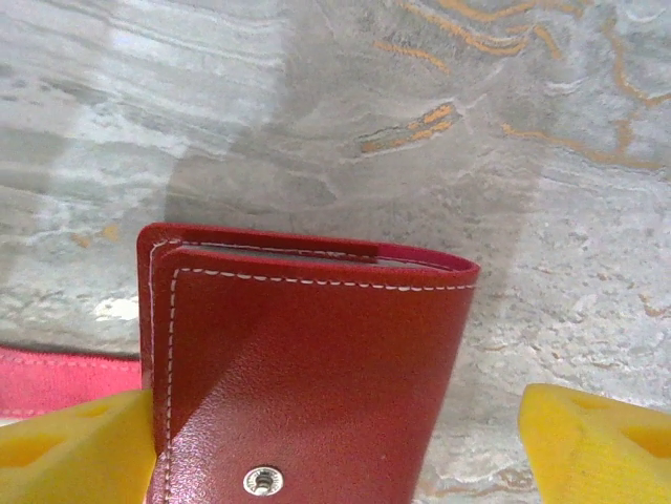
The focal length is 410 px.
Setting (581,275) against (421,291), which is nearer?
(421,291)

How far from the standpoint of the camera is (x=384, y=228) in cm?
10.4

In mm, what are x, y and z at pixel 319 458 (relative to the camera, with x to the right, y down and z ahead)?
(-4, 46, 91)

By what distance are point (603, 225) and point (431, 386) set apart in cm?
6.3

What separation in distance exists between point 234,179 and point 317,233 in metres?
0.02

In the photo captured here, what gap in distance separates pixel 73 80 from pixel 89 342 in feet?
0.22

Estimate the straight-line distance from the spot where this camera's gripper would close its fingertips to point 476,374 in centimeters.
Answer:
4.9

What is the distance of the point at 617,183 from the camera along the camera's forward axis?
4.05 inches

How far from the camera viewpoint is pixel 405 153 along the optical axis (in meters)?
0.10

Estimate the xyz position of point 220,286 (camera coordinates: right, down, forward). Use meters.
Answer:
(-0.022, 0.006, 0.076)

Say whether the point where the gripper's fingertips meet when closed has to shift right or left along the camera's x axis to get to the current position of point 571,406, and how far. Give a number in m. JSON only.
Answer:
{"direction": "right", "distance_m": 0.043}

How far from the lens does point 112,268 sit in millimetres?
104

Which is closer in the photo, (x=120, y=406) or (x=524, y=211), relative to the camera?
(x=120, y=406)

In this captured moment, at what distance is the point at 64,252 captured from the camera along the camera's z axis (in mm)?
102

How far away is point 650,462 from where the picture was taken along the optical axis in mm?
59

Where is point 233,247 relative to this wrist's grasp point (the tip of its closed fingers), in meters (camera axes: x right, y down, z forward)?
(-0.025, -0.037, 0.000)

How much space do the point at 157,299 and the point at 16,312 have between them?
0.197 feet

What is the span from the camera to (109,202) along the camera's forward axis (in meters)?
0.10

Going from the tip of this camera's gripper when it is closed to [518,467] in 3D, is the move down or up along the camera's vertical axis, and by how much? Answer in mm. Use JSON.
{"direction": "down", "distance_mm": 36}

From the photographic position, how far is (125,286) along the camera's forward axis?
0.11m

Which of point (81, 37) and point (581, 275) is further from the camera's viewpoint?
point (581, 275)

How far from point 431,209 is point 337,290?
0.128ft

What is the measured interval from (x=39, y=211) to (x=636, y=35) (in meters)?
0.14

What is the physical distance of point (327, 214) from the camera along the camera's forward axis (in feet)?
0.34

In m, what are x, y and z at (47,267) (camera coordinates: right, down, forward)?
(-0.074, 0.004, 0.104)
